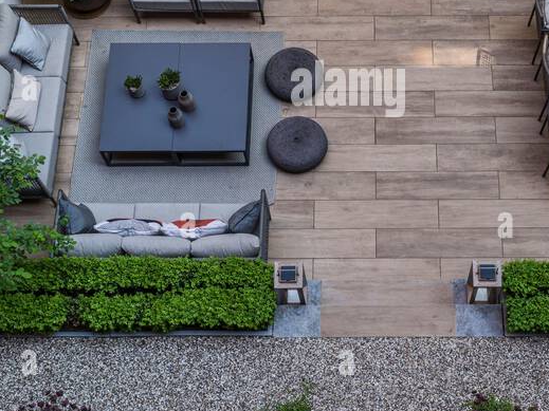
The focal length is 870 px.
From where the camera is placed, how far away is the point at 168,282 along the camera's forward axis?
9.00 m

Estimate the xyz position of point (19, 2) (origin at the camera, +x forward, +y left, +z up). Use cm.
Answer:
(1109, 321, 258)

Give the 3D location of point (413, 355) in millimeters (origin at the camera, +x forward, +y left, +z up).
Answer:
(8942, -1433, -1532)

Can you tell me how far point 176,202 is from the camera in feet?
32.3

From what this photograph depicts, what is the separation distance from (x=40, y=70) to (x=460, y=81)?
16.4ft

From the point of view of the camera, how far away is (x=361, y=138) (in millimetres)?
10106

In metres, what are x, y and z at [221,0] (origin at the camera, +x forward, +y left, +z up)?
(10.58, 0.64, 2.53)

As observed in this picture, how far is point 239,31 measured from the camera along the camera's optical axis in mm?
10859

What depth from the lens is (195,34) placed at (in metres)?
10.9

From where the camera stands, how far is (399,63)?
413 inches

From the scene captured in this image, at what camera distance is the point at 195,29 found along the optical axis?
35.8 feet

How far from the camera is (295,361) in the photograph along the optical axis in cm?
901

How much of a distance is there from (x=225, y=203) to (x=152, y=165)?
3.33 feet

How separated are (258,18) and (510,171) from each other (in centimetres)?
368

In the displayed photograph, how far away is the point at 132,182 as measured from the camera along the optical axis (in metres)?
10.0

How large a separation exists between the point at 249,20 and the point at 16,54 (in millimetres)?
2810

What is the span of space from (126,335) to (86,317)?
1.54ft

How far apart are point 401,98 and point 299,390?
367cm
